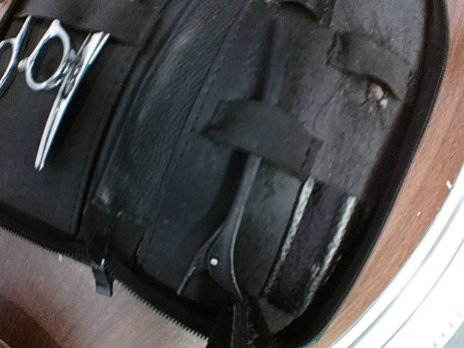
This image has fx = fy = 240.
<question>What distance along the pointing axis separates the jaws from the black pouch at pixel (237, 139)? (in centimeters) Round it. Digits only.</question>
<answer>2</answer>
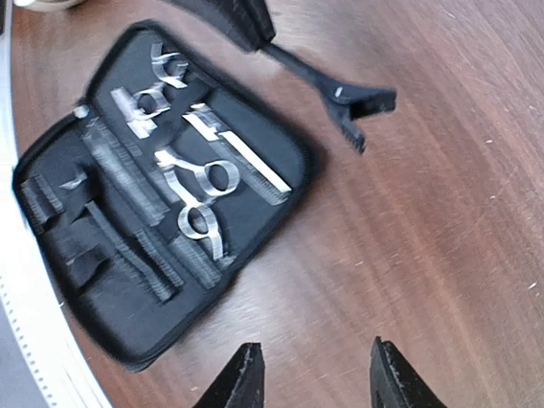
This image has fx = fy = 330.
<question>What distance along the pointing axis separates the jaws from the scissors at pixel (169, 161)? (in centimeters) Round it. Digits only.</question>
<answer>14</answer>
